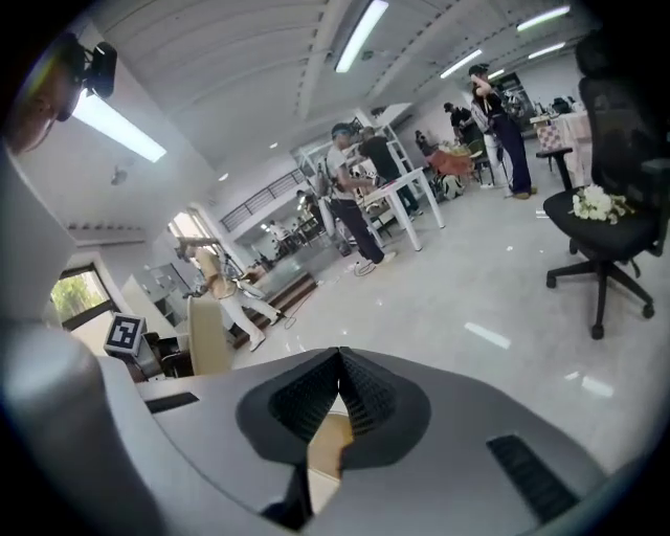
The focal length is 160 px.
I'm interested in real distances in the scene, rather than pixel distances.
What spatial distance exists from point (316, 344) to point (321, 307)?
0.565m

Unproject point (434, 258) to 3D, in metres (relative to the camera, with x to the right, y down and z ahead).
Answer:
(0.857, -0.100, 1.294)

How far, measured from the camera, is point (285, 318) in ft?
7.082

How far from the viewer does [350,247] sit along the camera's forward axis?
2.951 metres

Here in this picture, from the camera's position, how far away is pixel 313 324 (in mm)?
1601

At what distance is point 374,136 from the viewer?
1943mm

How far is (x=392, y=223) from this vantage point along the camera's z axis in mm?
2839

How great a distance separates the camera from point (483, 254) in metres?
0.940

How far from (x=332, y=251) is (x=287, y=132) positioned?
98.11 inches

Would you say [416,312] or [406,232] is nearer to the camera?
[416,312]

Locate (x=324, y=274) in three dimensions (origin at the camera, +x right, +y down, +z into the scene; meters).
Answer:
(-0.268, 0.099, 2.731)

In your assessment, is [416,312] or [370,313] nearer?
[416,312]

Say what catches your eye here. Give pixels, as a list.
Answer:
- container (209, 336)

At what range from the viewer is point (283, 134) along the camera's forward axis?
7.633 ft

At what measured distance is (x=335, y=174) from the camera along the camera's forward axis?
1.387m

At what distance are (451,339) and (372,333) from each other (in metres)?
0.516

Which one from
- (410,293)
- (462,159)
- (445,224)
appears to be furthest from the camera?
(462,159)

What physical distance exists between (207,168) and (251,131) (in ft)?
3.115
